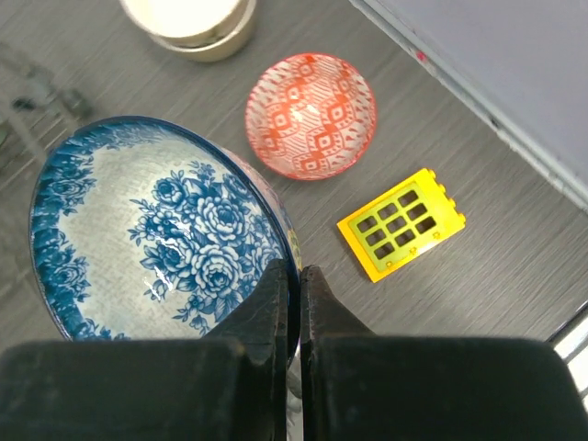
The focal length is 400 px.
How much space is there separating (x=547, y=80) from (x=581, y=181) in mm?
115

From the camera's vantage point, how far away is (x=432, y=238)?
0.349 m

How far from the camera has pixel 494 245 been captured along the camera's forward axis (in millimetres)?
371

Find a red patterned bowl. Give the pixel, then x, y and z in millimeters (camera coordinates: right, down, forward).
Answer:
(310, 115), at (17, -102, 385)

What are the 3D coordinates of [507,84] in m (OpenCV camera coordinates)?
(0.199, -0.126, 0.364)

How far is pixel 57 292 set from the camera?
0.172 m

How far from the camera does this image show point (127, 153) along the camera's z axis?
159mm

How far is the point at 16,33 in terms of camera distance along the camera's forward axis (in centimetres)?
47.9

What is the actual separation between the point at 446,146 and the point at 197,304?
0.990 feet

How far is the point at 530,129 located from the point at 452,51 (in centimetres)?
10.7

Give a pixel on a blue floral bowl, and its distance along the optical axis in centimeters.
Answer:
(150, 230), 18.4 centimeters

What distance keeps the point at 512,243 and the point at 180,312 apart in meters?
0.318

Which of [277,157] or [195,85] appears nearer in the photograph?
[277,157]

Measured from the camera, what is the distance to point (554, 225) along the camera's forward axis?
36.4 cm

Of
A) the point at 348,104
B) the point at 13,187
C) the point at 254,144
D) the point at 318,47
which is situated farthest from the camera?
the point at 13,187

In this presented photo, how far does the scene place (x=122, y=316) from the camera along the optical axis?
0.181 metres

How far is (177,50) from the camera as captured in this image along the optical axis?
37.5 centimetres

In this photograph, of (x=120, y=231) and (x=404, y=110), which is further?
(x=404, y=110)

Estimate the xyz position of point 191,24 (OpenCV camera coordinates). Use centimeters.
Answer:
(-8.8, -16.9, 34.5)
